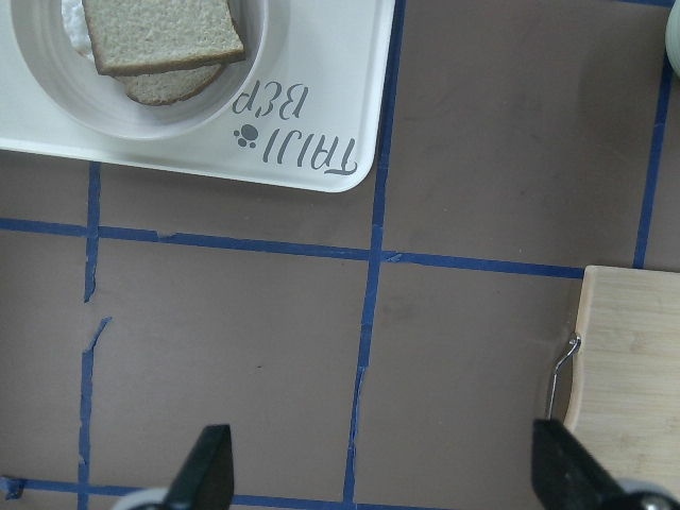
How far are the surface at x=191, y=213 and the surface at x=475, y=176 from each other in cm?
approx. 24.8 centimetres

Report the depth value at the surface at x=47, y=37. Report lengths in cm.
approx. 40.8 centimetres

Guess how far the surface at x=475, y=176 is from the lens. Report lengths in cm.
approx. 43.0 centimetres

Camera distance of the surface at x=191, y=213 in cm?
approx. 42.7 centimetres

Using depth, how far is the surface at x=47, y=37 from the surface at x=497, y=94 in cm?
approx. 38.1 centimetres

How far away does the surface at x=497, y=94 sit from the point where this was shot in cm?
approx. 42.2 centimetres

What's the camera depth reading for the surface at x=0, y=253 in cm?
approx. 42.3 centimetres

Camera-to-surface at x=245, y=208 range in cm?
approx. 42.8 centimetres

